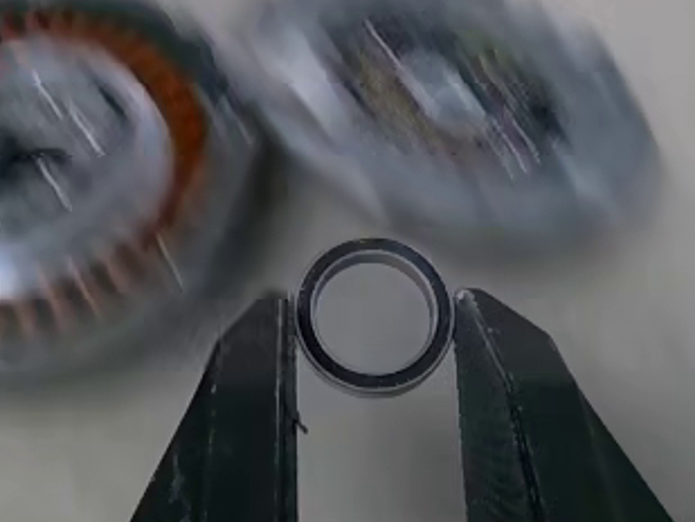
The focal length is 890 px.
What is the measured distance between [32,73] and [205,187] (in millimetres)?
45

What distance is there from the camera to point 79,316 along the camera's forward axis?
0.152 metres

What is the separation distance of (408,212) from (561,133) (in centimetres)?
3.4

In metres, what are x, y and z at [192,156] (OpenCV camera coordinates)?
(-0.029, -0.020, 0.165)

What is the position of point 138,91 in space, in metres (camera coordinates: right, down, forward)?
(-0.041, -0.033, 0.170)

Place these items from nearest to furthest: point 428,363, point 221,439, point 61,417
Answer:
point 221,439
point 428,363
point 61,417

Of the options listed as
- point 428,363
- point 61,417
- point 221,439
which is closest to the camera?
point 221,439

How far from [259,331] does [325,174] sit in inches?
3.69

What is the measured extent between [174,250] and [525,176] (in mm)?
67

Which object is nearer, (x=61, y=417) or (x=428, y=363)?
(x=428, y=363)

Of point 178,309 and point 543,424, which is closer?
point 543,424

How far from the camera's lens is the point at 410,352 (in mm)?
118

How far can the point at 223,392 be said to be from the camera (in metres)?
0.082

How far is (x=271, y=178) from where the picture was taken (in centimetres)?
18.6

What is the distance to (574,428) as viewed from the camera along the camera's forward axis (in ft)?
0.257

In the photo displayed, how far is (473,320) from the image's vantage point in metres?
0.094

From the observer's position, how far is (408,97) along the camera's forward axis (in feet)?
0.588

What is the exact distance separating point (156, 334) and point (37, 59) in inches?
2.44

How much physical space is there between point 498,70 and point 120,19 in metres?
0.081

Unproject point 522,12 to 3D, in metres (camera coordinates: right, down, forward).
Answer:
(0.038, -0.055, 0.195)

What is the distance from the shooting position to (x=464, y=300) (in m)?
0.098

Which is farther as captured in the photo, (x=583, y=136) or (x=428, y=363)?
(x=583, y=136)

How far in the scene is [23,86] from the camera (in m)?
0.171
